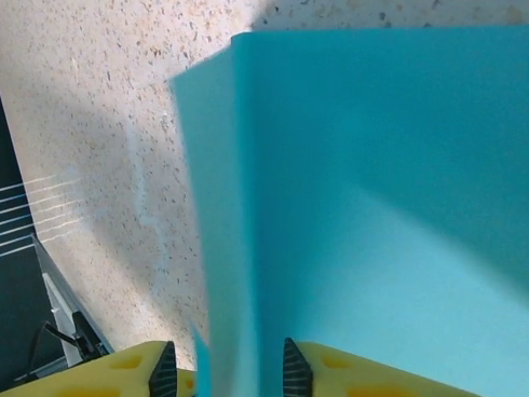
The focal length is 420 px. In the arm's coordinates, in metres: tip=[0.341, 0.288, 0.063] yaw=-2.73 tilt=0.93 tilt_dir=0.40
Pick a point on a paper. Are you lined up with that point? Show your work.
Paper: at (395, 211)
Going straight down, the gripper lands at: (380, 272)
Error right in the image ≈ 0.002 m
Error up in the image ≈ 0.021 m
Image right, in the arm's axes = (cos(yaw), sin(yaw)) = (cos(-2.73), sin(-2.73)) = (-0.916, -0.400)
Image up, in the arm's axes = (-sin(yaw), cos(yaw)) = (0.400, -0.916)
Move = error right × image right + error up × image up = 0.002 × (-0.916, -0.400) + 0.021 × (0.400, -0.916) = (0.007, -0.020) m
Goal = tip + move = (0.341, 0.288) + (0.007, -0.020) = (0.348, 0.268) m
Length of the move = √(0.007² + (-0.020)²) = 0.021 m
Lined up (within 0.02 m)? 0.021 ≥ 0.02, so no
